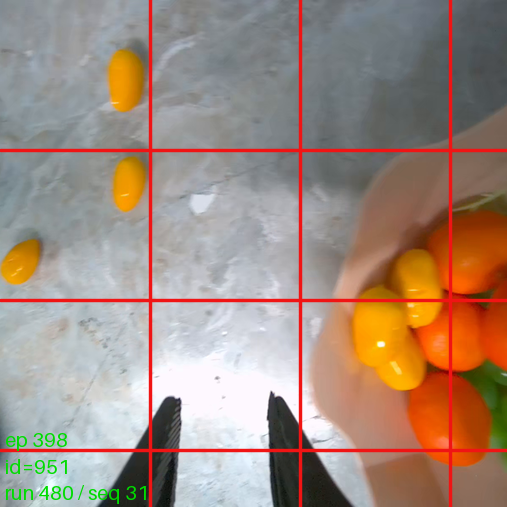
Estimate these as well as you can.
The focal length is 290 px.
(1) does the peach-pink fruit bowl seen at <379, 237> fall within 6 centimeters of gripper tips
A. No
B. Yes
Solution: A
